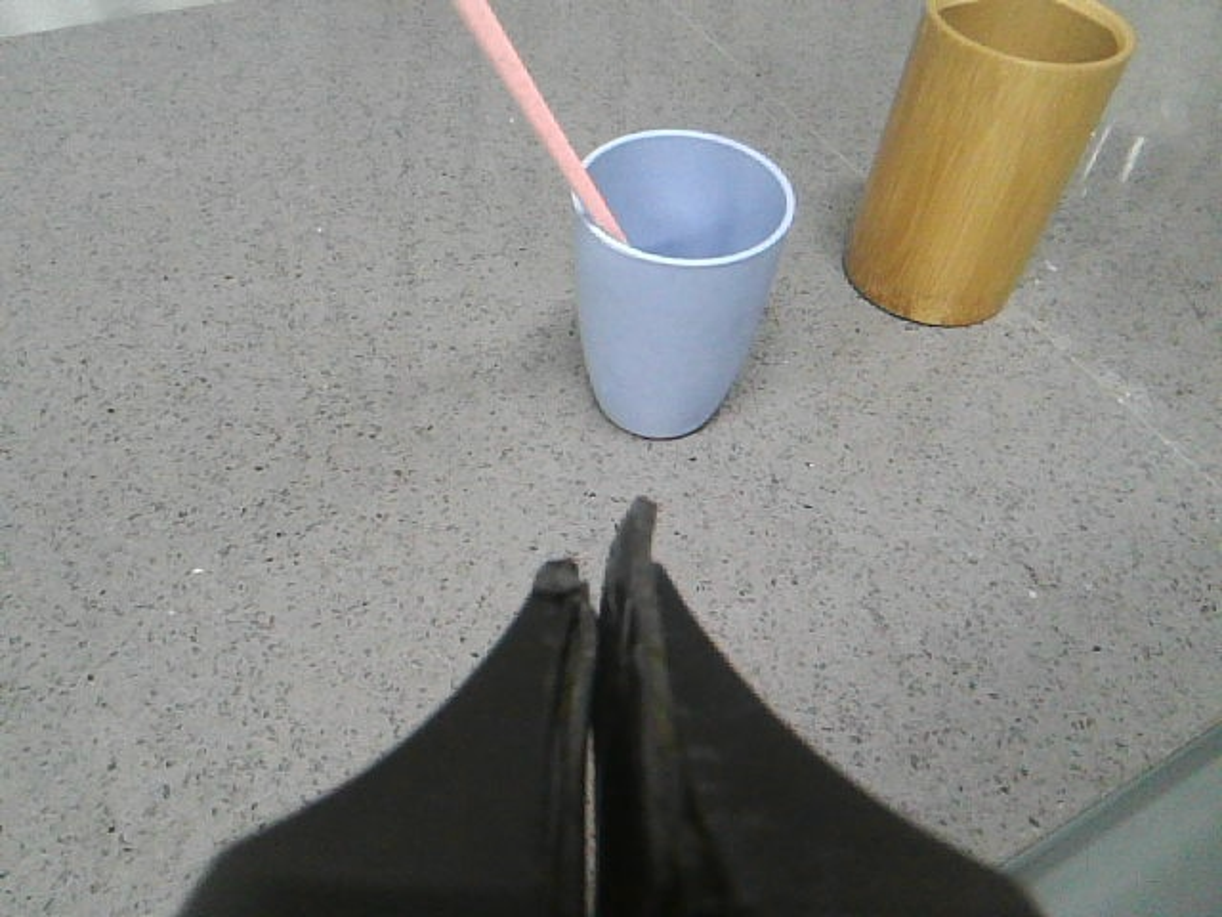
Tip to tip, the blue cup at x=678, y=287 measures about 119 millimeters.
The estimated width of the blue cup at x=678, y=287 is 69 millimeters.
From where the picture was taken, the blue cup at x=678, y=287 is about 309 millimeters away.
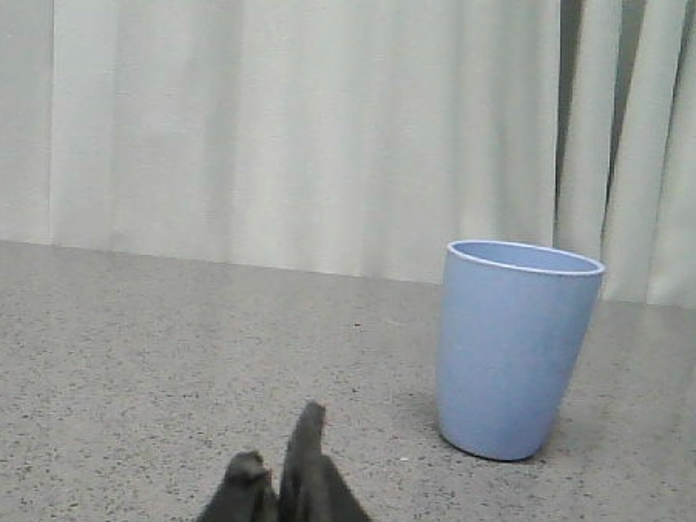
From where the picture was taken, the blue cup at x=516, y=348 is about 372 millimeters away.
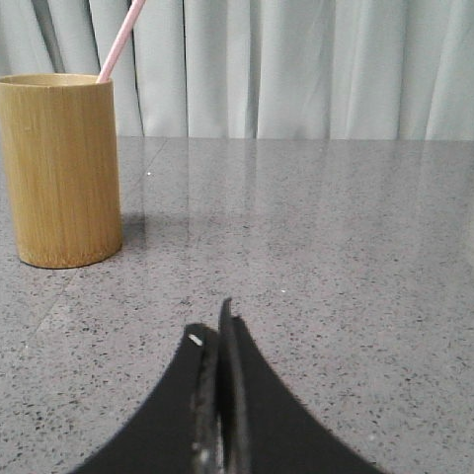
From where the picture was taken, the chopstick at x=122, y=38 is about 349 millimeters away.
